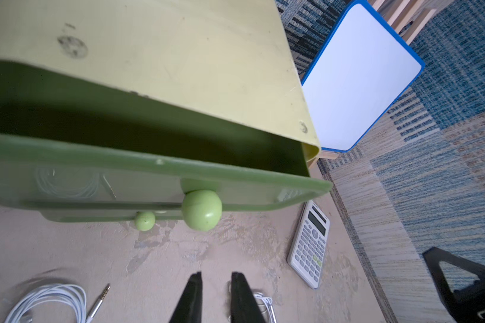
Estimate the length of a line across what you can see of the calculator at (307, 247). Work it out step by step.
Real size: about 17.3 cm
Endpoints: (302, 279), (315, 203)
Apparent size = sqrt((315 - 302)^2 + (279 - 203)^2) = 77 px
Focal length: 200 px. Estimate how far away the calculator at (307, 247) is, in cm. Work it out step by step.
Distance = focal length * real size / apparent size = 200 * 17.3 / 77 = 44.9 cm
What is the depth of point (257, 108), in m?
0.115
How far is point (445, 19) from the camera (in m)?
0.411
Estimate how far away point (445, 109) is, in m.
0.420
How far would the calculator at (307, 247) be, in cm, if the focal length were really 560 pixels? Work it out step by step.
Distance = focal length * real size / apparent size = 560 * 17.3 / 77 = 125.8 cm
